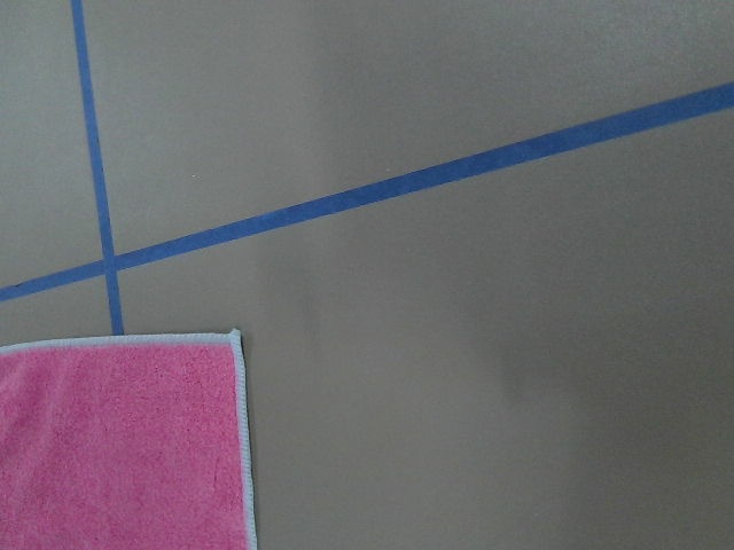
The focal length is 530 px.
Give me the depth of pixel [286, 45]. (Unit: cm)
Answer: 30.3 centimeters
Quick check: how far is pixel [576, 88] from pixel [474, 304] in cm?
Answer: 10.9 centimeters
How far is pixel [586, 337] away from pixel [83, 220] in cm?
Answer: 32.7 centimeters
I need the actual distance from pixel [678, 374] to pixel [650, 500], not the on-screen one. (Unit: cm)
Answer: 5.6 centimeters
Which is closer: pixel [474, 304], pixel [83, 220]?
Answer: pixel [474, 304]
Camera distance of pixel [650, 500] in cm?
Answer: 22.6 centimeters
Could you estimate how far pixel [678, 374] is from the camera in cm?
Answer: 22.3 centimeters
